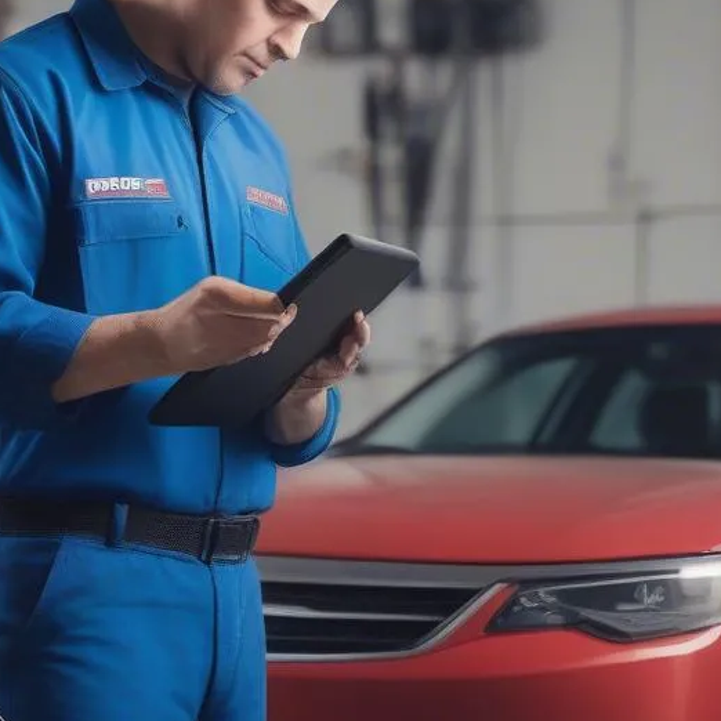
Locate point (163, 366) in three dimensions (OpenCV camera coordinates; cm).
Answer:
(-17, 1, 200)

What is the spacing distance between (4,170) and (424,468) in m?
2.81

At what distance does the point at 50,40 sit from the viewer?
7.28 ft

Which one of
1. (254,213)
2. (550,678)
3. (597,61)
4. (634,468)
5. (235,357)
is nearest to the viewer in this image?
(235,357)

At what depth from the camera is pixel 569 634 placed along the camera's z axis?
4.03 metres

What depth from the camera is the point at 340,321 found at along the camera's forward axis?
7.50 feet

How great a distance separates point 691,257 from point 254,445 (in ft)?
25.1

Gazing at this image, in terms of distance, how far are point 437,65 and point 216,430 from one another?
308 inches

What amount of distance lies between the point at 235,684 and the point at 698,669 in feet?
6.27

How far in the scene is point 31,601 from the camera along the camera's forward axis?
2.12 metres

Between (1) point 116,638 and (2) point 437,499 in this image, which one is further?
(2) point 437,499

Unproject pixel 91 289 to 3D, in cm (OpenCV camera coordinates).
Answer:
(-25, -7, 214)

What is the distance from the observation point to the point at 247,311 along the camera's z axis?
195 centimetres

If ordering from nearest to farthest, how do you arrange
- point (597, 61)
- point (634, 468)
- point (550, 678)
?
point (550, 678), point (634, 468), point (597, 61)

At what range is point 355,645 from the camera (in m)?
4.16

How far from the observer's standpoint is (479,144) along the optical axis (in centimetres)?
995

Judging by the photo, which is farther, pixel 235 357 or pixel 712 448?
pixel 712 448

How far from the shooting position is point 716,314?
538cm

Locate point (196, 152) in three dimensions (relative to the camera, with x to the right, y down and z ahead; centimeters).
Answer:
(-17, -21, 230)

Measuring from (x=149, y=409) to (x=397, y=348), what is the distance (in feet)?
25.8

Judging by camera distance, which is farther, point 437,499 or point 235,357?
point 437,499

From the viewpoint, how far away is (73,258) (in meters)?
2.14

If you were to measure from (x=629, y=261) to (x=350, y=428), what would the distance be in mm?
1412
